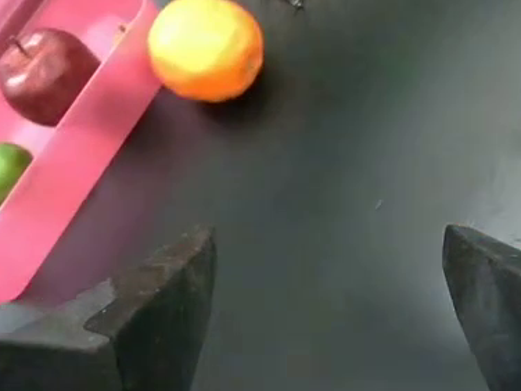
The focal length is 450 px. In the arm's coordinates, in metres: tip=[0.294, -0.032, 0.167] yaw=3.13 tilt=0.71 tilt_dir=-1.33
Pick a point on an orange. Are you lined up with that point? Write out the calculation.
Orange: at (205, 35)
Where the gripper would land if it went straight down: (369, 290)
Offset right in the image ≈ -0.089 m
Offset up in the image ≈ 0.151 m
Image right, in the arm's axes = (cos(yaw), sin(yaw)) = (cos(3.13), sin(3.13)) = (-1.000, 0.012)
Image up, in the arm's axes = (-sin(yaw), cos(yaw)) = (-0.012, -1.000)
Move = offset right × image right + offset up × image up = -0.089 × (-1.000, 0.012) + 0.151 × (-0.012, -1.000) = (0.087, -0.152) m
Target = tip + move = (0.294, -0.032) + (0.087, -0.152) = (0.381, -0.184) m
Distance to move = √(0.087² + (-0.152)²) = 0.175 m
Lined up (within 0.02 m)? 0.175 ≥ 0.02, so no
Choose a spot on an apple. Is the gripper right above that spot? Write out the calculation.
Apple: at (47, 64)
Where the gripper would land if it went straight down: (369, 290)
Offset right in the image ≈ -0.197 m
Offset up in the image ≈ 0.142 m
Image right, in the arm's axes = (cos(yaw), sin(yaw)) = (cos(3.13), sin(3.13)) = (-1.000, 0.012)
Image up, in the arm's axes = (-sin(yaw), cos(yaw)) = (-0.012, -1.000)
Move = offset right × image right + offset up × image up = -0.197 × (-1.000, 0.012) + 0.142 × (-0.012, -1.000) = (0.195, -0.144) m
Target = tip + move = (0.294, -0.032) + (0.195, -0.144) = (0.489, -0.176) m
Distance to move = √(0.195² + (-0.144)²) = 0.242 m
Lined up (within 0.02 m)? 0.242 ≥ 0.02, so no
